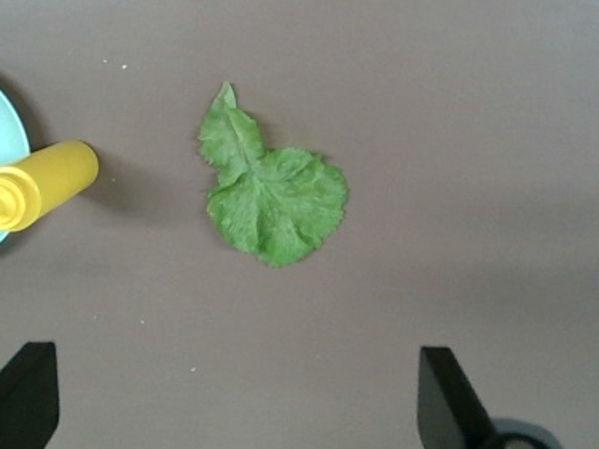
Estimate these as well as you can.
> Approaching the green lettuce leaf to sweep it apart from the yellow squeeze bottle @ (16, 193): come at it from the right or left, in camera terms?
Left
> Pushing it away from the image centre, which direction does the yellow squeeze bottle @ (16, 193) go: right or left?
Left
